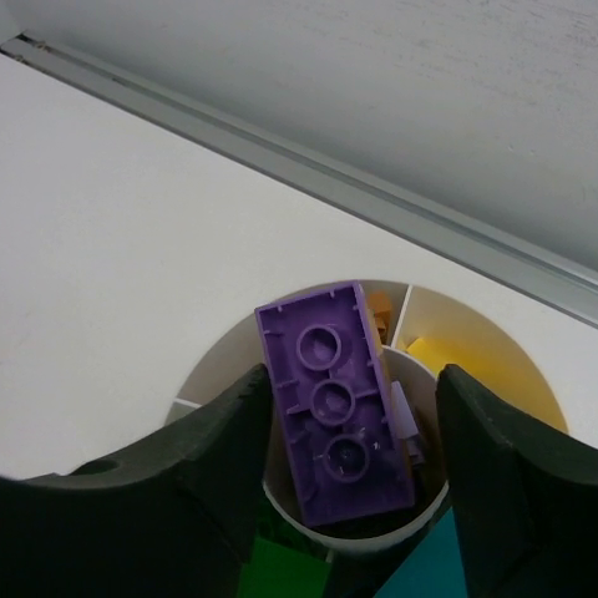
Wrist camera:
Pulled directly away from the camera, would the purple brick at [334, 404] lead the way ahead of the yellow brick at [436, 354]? no
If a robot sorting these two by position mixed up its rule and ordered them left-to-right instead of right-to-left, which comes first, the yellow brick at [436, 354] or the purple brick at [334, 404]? the purple brick
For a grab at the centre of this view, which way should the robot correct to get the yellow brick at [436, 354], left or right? right
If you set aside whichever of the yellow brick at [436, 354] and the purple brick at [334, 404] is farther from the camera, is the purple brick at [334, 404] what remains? yes
